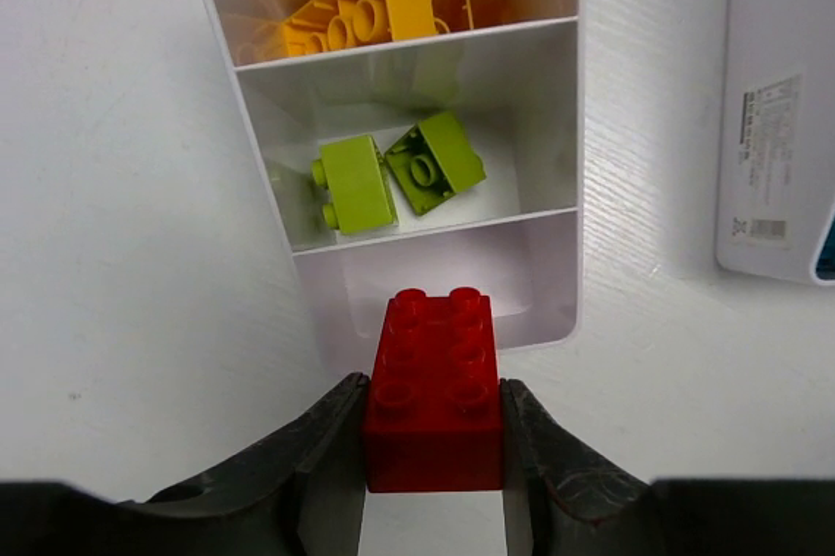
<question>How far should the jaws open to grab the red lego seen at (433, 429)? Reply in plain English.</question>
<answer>The red lego seen at (433, 429) measures 3.0 cm across.</answer>
